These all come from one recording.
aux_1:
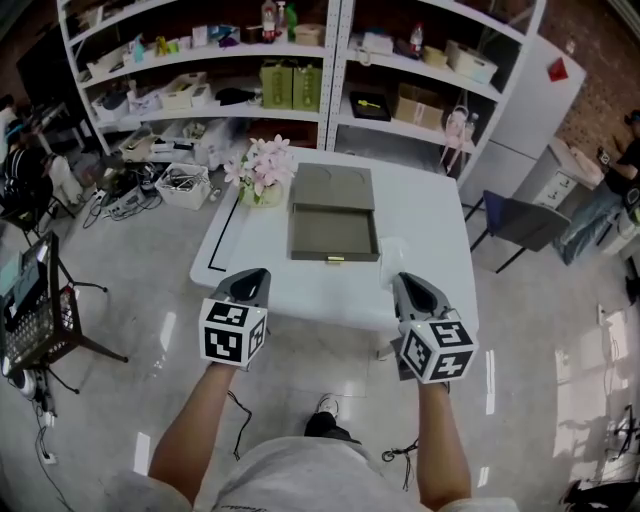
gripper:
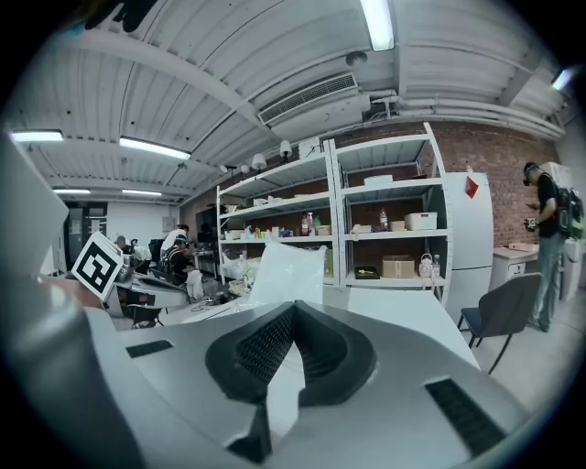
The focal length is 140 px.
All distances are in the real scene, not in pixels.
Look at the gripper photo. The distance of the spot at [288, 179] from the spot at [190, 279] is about 2.33 metres.
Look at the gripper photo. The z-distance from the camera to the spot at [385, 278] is 1.10 metres.
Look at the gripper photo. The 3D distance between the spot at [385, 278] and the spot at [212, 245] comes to 3.10 metres.
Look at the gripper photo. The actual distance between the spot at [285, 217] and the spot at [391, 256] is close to 1.62 metres.
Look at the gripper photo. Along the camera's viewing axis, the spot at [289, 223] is 2.24 metres out.
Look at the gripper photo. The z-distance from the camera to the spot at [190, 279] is 2.00 metres.
